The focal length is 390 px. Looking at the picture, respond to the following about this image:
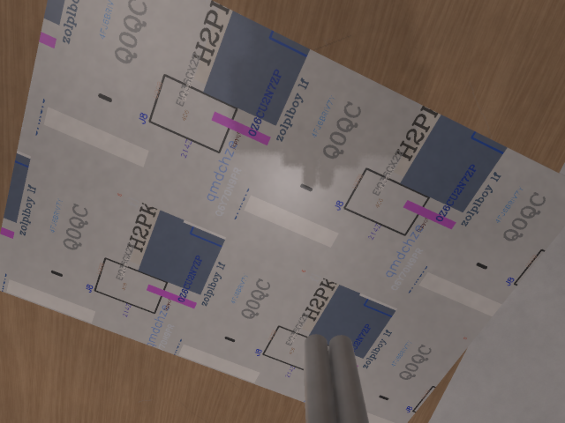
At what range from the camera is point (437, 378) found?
10.41 inches

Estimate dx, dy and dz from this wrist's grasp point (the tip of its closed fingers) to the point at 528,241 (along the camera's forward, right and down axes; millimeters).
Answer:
(96, 128, -29)

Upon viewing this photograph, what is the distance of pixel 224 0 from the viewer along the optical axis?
7.26 inches

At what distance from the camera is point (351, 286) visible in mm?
240

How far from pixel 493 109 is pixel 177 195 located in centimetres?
17.5

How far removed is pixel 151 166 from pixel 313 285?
118 millimetres

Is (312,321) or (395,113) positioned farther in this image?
(312,321)

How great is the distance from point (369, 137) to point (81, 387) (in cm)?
26.1

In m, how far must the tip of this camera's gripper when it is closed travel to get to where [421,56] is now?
0.147

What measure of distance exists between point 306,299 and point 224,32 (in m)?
0.159

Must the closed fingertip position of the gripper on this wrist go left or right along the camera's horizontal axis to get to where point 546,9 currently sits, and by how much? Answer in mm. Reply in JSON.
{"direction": "right", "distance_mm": 109}

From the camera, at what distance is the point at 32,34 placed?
0.630 feet

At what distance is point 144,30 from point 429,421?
0.311 metres

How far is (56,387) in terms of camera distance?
0.908 feet

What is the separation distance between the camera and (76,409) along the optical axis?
11.19 inches

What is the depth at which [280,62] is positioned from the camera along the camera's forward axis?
0.193 m

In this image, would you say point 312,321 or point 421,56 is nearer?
point 421,56

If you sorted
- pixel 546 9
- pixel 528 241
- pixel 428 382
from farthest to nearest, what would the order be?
pixel 428 382 → pixel 528 241 → pixel 546 9

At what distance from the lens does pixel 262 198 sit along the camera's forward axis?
22.0 cm

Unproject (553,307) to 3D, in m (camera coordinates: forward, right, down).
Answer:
(0.243, 0.169, 0.060)

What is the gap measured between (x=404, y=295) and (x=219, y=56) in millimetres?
175

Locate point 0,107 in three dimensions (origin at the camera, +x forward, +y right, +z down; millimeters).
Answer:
(206, -149, -55)

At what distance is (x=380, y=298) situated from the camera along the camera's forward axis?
0.795ft

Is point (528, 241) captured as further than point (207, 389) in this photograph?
No

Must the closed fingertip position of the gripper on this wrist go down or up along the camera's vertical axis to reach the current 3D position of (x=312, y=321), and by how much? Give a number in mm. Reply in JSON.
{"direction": "down", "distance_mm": 24}

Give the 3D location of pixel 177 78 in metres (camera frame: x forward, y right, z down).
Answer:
(0.198, -0.054, -0.068)

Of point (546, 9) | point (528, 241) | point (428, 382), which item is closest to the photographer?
point (546, 9)
